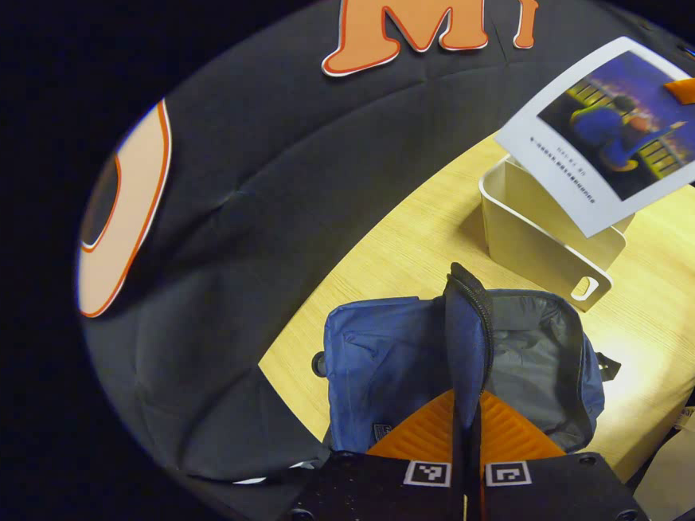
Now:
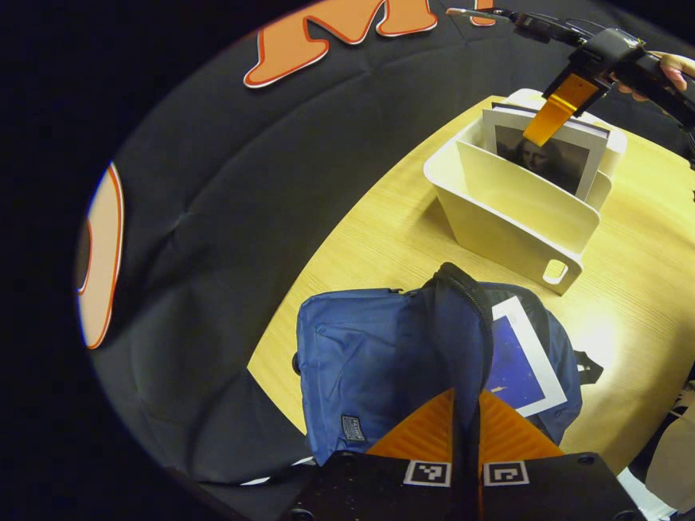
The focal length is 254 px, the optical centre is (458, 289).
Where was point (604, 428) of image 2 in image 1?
[626, 436]
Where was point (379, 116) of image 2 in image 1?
[425, 129]
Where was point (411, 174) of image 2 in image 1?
[443, 188]
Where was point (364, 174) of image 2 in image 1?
[403, 183]
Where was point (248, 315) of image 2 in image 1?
[272, 310]
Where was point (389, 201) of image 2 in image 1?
[424, 213]
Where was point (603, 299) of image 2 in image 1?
[621, 317]
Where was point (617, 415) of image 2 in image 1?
[635, 423]
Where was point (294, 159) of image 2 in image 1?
[345, 159]
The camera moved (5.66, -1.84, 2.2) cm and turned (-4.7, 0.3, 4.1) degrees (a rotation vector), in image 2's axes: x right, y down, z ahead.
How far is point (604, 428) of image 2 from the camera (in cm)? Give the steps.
Match in image 1: (626, 436)
Lens distortion: too large to triangulate
Depth ≈ 30.8 cm
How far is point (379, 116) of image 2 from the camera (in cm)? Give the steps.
Match in image 1: (425, 129)
Lens distortion: too large to triangulate
Depth ≈ 37.3 cm
